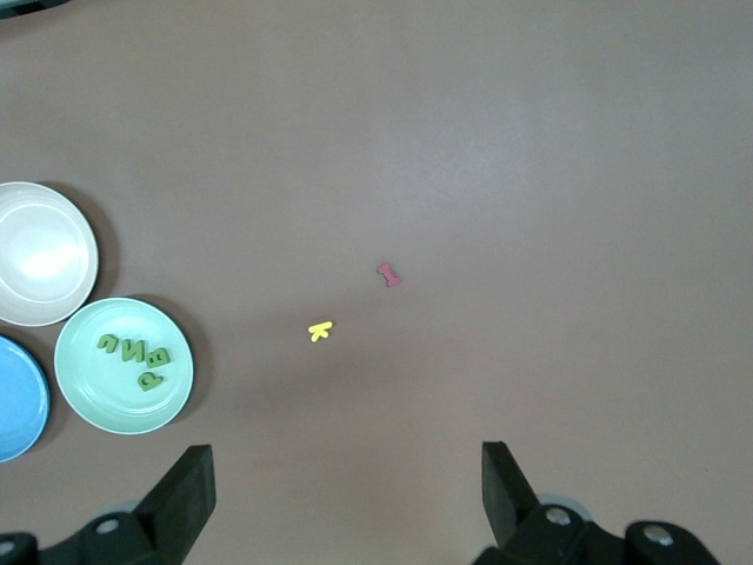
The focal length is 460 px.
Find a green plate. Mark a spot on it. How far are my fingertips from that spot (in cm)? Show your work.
Where the fingertips would meet: pixel (348, 450), depth ≈ 16.4 cm
Green plate: pixel (124, 364), depth ≈ 65.7 cm
Forward = object depth − fingertip depth = 65.7 − 16.4 = 49.3 cm
Right of the fingertips ≈ -36.0 cm
Down from the fingertips ≈ 5.6 cm
Straight-line distance = √(forward² + right² + down²) = √(49.3² + (-36.0)² + 5.6²) = 61.3 cm
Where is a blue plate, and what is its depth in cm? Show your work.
Pixel: (25, 393)
Edge pixels: (24, 350), (24, 451)
Span in the image = 451 − 350 = 101 px
True span ≈ 14.8 cm
Depth = focal length × true span / span in the image = 460 × 14.8 / 101 = 67.4 cm
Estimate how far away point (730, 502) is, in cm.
65.4
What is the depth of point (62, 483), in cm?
69.0
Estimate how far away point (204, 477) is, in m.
0.141
